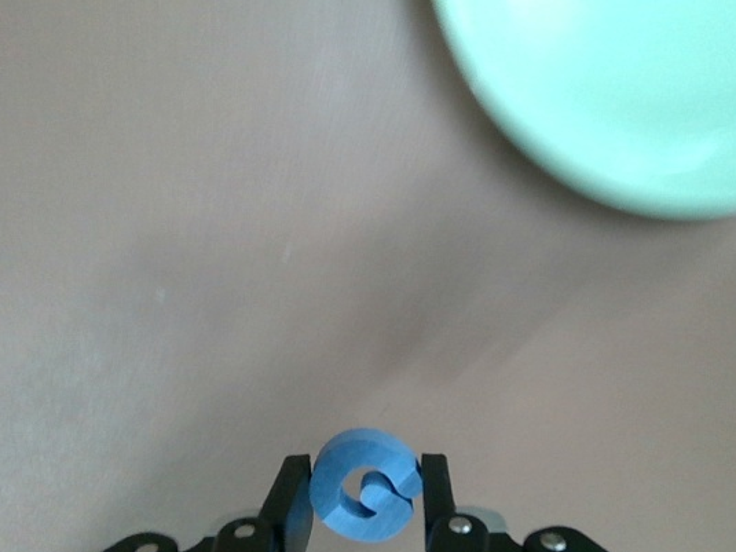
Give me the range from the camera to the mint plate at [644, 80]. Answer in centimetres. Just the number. 19.4
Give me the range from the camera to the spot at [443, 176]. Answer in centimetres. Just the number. 20.1
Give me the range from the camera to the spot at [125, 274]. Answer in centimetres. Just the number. 20.2
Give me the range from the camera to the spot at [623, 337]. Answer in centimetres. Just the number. 21.7
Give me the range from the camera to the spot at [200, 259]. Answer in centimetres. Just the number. 20.2
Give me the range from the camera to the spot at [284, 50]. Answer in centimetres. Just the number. 19.1
